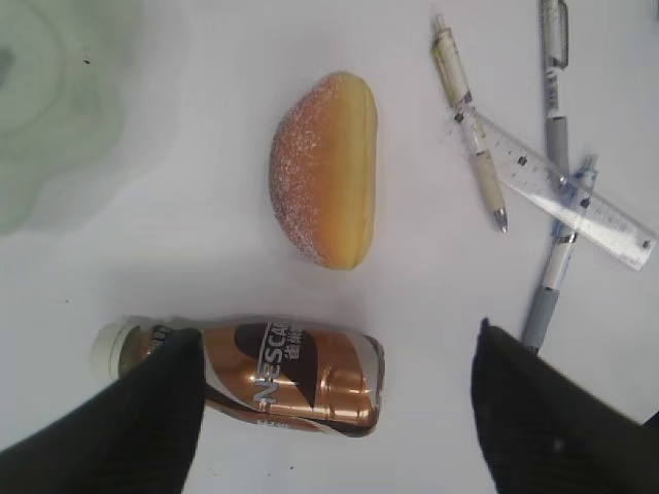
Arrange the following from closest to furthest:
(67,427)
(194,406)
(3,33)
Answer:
(67,427)
(194,406)
(3,33)

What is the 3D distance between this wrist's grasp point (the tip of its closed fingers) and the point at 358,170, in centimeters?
17.0

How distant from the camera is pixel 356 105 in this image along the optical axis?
281mm

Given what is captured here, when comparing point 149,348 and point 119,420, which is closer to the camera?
point 119,420

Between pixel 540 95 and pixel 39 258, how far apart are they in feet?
1.11

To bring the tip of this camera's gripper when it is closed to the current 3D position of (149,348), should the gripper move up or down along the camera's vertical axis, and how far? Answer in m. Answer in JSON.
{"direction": "down", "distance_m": 0.035}

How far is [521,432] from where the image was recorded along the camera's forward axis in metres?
0.09

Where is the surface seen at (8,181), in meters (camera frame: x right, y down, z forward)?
(-0.195, -0.029, 0.310)

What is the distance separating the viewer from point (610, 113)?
1.120 ft

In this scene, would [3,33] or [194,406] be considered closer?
[194,406]

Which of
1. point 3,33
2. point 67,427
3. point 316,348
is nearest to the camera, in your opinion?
point 67,427

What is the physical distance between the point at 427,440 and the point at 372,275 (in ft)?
0.38

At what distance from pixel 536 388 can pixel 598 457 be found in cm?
2.0

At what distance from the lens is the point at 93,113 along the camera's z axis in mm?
320

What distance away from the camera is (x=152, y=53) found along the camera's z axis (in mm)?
324

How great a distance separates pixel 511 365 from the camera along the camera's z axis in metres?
0.10

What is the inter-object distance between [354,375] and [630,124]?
0.25 meters

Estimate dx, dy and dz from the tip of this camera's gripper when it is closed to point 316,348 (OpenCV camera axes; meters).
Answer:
(-0.010, 0.035, 0.163)

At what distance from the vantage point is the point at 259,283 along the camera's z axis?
328mm

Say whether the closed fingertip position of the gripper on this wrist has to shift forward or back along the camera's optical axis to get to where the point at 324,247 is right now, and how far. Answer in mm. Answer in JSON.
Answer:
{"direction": "forward", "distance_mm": 161}

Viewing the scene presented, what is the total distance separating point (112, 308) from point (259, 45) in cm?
19.2

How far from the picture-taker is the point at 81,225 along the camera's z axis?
0.32 m

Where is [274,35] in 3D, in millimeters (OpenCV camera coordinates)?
(-36, -125, 328)

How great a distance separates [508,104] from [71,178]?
0.937 feet

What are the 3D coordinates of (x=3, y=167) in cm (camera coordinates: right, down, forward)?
(-19.7, -3.8, 30.8)

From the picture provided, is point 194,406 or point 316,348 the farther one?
point 316,348

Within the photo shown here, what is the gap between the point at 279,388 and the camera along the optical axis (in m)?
0.28
